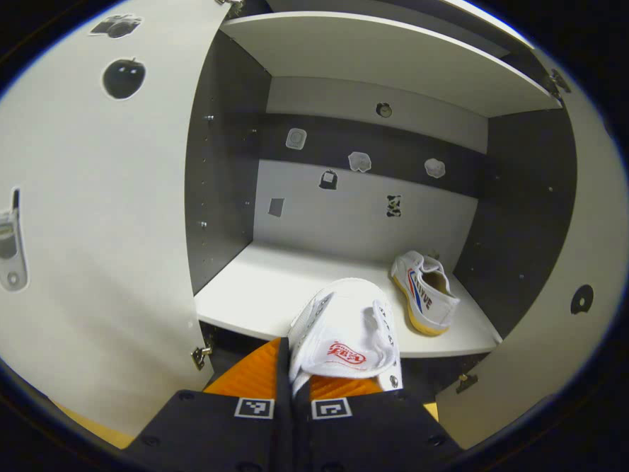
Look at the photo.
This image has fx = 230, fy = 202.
Prompt: Which is the more faraway one, the spot at pixel 122,311 or the spot at pixel 312,294?
Response: spot at pixel 312,294

Prompt: Give the pixel coordinates of a cabinet. Not visible? Then just say unknown.
Response: 221,168

Prompt: white shelf visible?
Response: Yep.

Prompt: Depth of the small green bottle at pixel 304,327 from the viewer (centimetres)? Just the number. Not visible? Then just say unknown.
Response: unknown

Prompt: Tell me the distance between the camera and the spot at pixel 273,99. (in centimetres) Just the number.
Response: 38.0

